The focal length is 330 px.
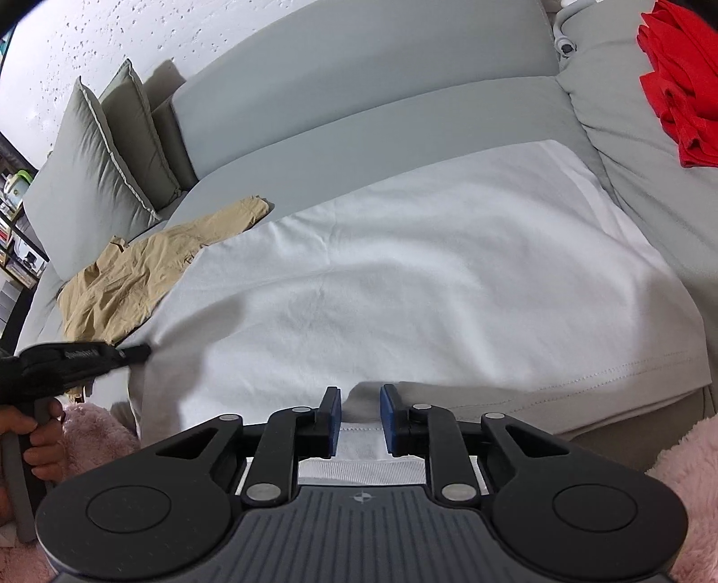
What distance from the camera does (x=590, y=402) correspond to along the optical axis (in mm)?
125

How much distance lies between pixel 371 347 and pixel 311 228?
0.511ft

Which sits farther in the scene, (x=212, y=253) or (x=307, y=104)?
(x=307, y=104)

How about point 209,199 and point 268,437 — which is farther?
point 209,199

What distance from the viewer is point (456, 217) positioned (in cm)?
23.2

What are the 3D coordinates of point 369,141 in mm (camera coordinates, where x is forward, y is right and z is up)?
(417, 8, 238)

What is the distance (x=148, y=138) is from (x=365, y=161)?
677mm

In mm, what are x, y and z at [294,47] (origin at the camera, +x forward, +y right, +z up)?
(490, -135, 524)

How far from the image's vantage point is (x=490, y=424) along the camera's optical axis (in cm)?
8.3

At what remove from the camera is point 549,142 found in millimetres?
257

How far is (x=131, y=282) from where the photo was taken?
1.303ft

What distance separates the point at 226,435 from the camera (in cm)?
7.7

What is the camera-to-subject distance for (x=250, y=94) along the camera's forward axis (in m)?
0.580

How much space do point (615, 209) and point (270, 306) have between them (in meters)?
0.262

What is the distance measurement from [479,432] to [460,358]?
0.083 meters

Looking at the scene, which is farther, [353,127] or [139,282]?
[353,127]

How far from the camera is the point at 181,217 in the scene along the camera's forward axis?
616 millimetres

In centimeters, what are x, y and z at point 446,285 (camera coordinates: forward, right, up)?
(19.8, 5.1, 1.8)

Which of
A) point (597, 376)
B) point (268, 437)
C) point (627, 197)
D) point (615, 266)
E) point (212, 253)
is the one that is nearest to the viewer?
point (268, 437)

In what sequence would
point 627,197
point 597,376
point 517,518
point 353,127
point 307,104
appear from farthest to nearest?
1. point 307,104
2. point 353,127
3. point 627,197
4. point 597,376
5. point 517,518

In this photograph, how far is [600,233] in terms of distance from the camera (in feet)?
0.568

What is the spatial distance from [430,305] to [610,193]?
0.218 metres

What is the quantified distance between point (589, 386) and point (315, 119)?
649 mm
